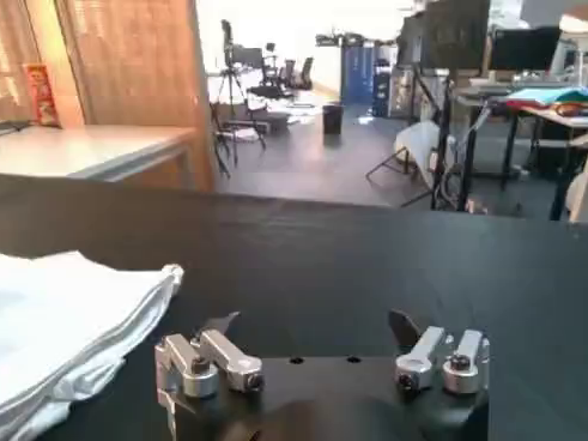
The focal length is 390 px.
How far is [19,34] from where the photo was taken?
1.655 m

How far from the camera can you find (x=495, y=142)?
13.179ft

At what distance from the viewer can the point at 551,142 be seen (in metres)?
3.580

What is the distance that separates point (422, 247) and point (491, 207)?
269.7cm

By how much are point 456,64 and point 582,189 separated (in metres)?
1.078

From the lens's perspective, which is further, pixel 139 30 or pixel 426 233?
pixel 139 30

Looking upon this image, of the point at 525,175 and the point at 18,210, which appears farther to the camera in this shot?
the point at 525,175

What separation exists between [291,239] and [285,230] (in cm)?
2.9

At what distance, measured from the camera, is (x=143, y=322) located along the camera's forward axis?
0.346 m

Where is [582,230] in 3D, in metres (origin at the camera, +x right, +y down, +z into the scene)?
(0.397, 0.014, 0.526)

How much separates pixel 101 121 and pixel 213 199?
119.3 cm

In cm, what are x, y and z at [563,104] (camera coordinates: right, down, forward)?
(106.2, -45.4, 151.5)

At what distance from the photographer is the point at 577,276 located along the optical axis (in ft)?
1.382

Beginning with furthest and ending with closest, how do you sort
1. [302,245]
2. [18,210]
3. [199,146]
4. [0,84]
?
[0,84] > [199,146] > [18,210] > [302,245]

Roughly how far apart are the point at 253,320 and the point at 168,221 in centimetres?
29.1

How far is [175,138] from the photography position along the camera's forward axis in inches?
49.04

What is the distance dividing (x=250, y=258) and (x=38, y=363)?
9.73 inches

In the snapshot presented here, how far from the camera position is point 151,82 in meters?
1.496

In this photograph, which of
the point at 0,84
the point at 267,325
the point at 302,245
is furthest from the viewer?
the point at 0,84

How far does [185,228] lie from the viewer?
57.0 centimetres

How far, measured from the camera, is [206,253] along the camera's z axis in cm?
49.6

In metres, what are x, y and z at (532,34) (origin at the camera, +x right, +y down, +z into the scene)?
(2.186, -1.704, 3.538)

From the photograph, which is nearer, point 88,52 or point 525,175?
point 88,52
